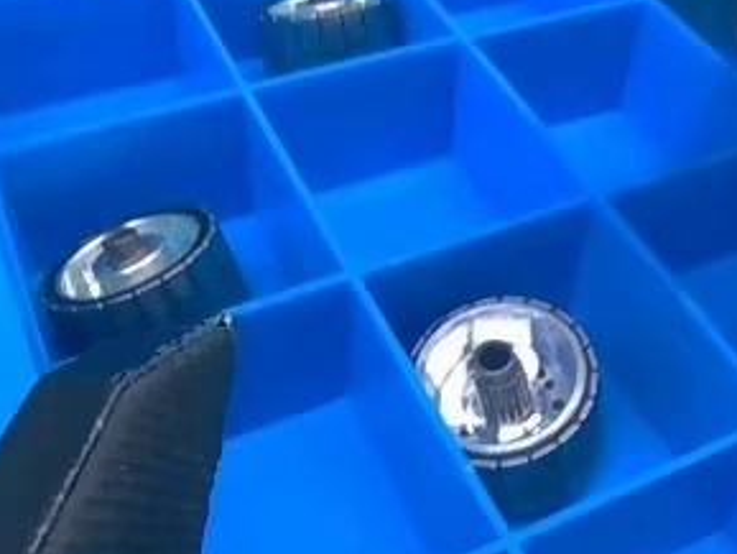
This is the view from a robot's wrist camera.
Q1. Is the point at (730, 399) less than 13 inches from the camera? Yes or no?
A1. yes

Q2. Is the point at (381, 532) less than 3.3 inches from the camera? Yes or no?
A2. no

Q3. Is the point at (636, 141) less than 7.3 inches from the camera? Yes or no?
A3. no

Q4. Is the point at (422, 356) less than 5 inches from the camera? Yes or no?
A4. no

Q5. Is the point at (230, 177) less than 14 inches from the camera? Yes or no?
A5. yes

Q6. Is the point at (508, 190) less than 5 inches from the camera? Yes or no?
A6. no

